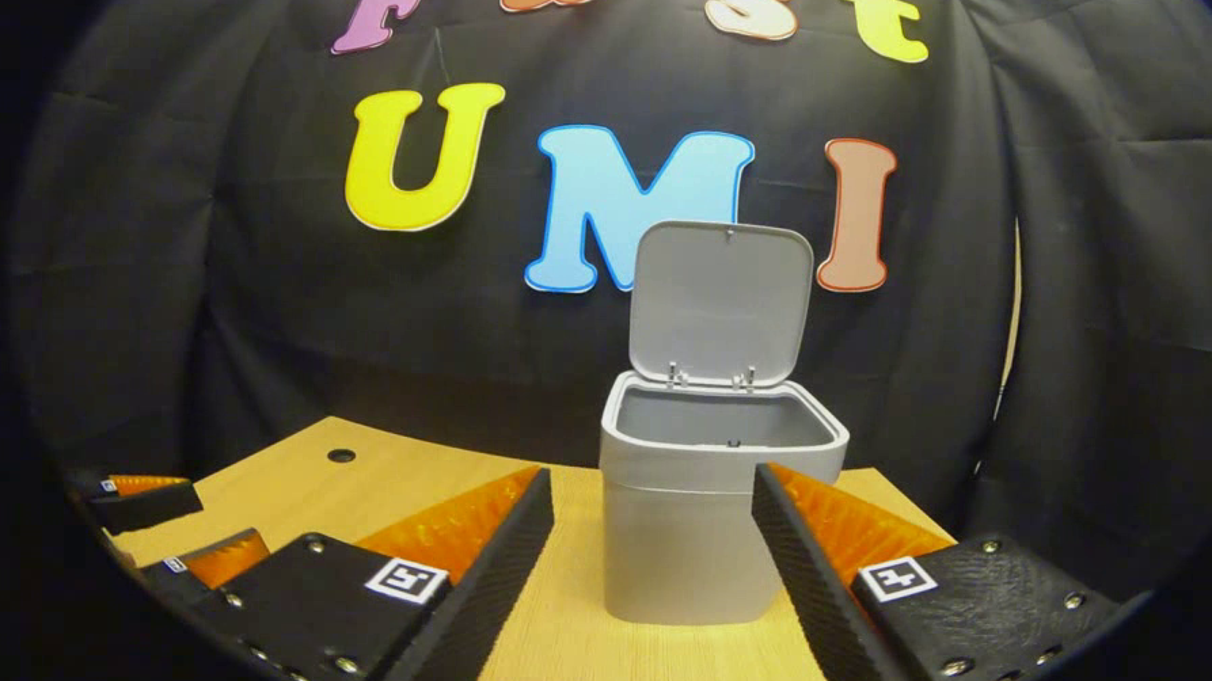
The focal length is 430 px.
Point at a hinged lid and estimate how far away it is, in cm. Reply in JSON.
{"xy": [725, 273], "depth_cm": 42.9}
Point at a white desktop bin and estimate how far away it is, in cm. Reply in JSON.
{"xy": [707, 415], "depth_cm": 45.6}
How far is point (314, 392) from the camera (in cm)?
62.3
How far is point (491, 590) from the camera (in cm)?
7.5
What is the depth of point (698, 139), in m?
0.620
